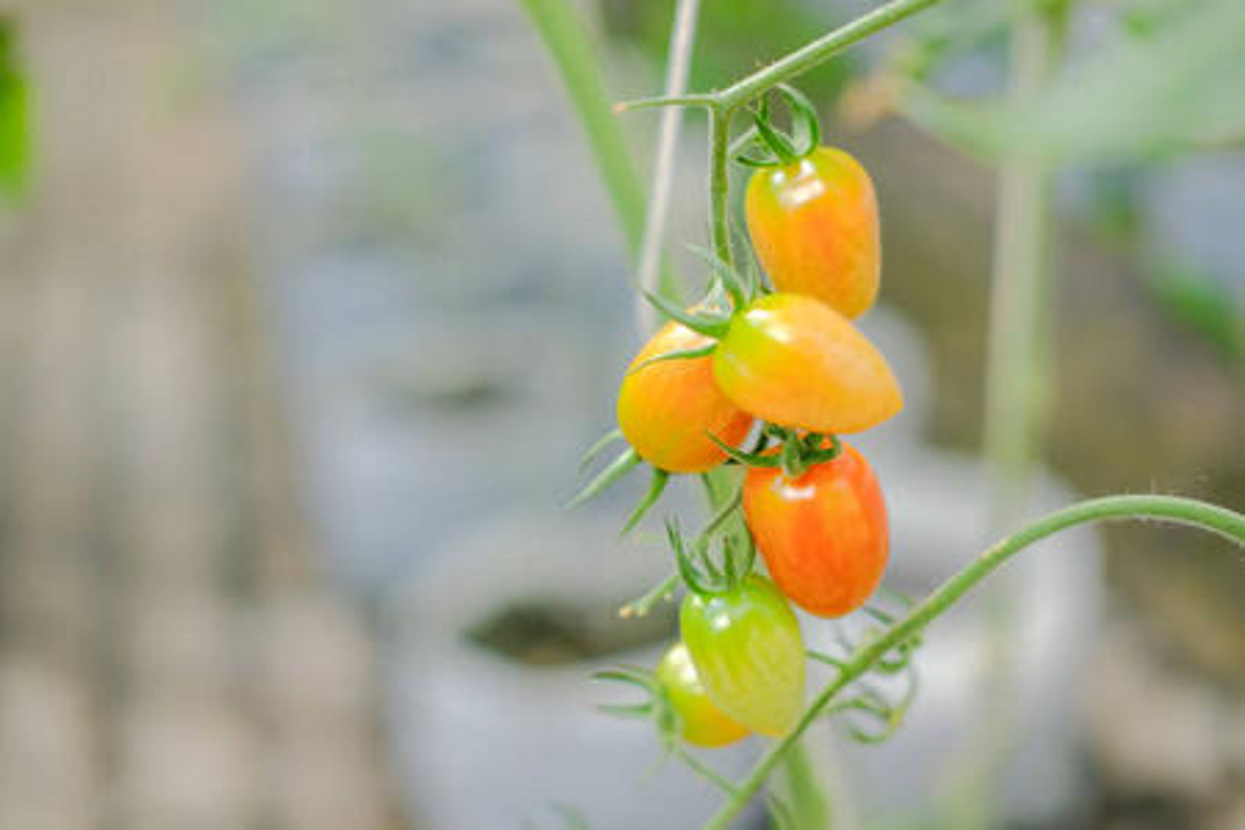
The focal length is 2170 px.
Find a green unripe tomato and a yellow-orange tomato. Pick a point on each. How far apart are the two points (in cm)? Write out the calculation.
Green unripe tomato: pixel (748, 654), depth ≈ 43.5 cm
Yellow-orange tomato: pixel (803, 366), depth ≈ 40.5 cm
Gap across the image ≈ 5.8 cm
Depth gap = 43.5 - 40.5 = 3.0 cm
Total distance = √(gap across the image² + depth gap²) = √(5.8² + 3.0²) = 6.5 cm
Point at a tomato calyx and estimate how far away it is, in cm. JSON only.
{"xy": [789, 452], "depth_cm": 43.3}
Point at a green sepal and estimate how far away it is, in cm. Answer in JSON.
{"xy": [690, 316], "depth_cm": 42.7}
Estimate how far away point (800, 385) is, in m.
0.41
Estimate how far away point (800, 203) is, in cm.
43.4
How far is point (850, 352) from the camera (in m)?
0.41
